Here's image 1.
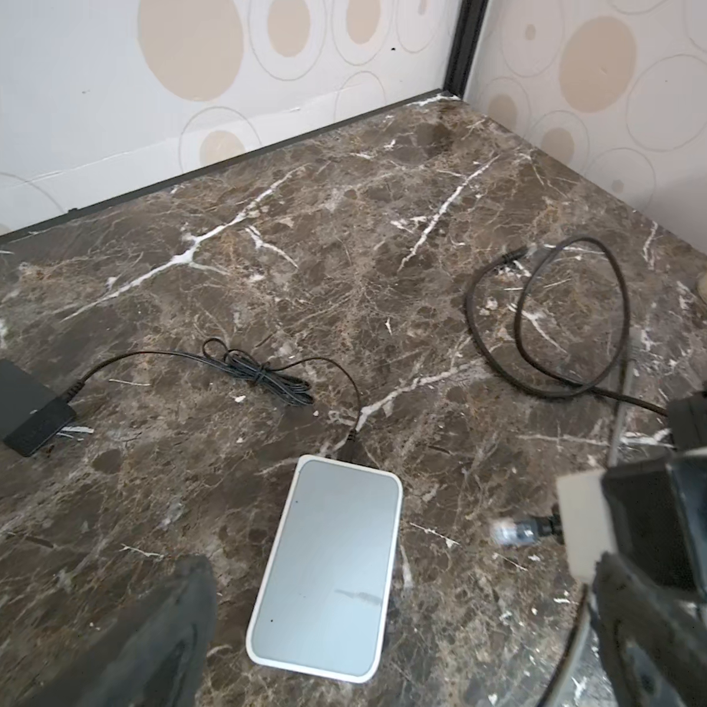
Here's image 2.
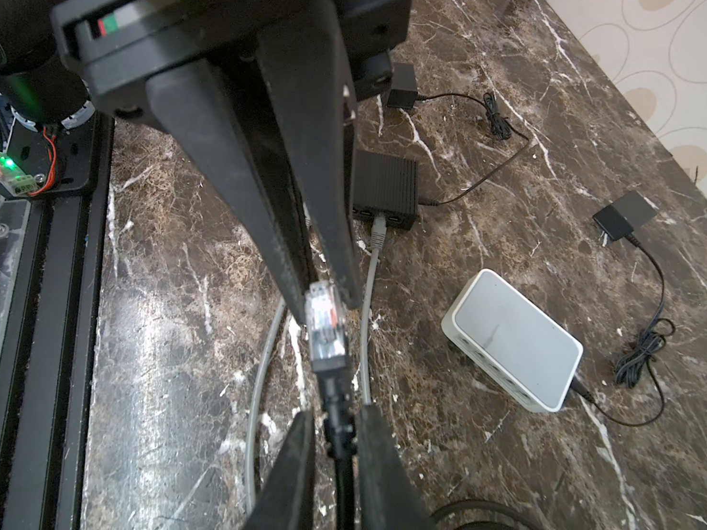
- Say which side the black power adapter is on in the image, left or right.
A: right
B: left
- A
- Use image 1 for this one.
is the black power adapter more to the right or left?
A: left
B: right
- A
